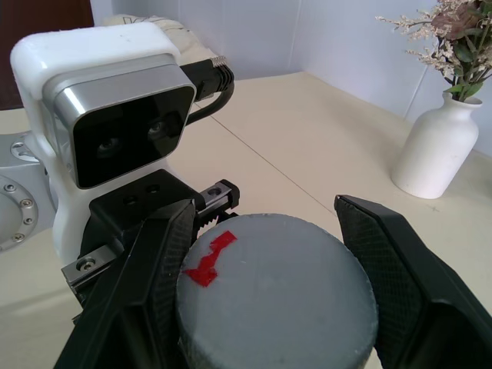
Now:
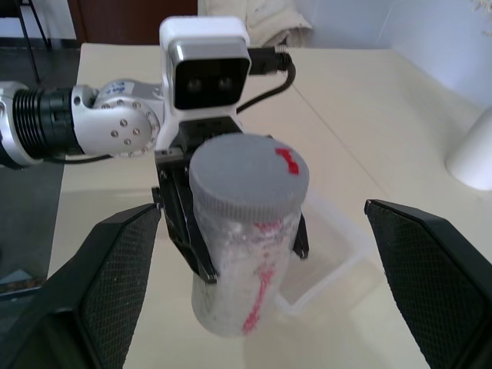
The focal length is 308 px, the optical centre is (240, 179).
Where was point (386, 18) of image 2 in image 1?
[294, 44]
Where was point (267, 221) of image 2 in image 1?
out of view
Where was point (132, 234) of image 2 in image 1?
on the gripper
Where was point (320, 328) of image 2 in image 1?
out of view
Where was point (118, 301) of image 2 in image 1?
on the gripper
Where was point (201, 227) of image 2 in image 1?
out of view
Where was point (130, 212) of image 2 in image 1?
on the gripper
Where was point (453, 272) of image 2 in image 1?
on the gripper
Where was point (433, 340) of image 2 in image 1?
on the gripper
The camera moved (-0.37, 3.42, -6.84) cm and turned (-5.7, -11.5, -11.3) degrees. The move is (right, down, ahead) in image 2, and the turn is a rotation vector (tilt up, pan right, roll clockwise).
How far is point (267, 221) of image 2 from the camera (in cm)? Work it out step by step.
Same point in image 1: out of view, so can't triangulate
Depth by eye: about 10.8 cm
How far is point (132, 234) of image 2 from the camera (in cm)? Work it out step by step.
Same point in image 1: it moves with the camera, so can't triangulate
Depth by eye: about 8.0 cm
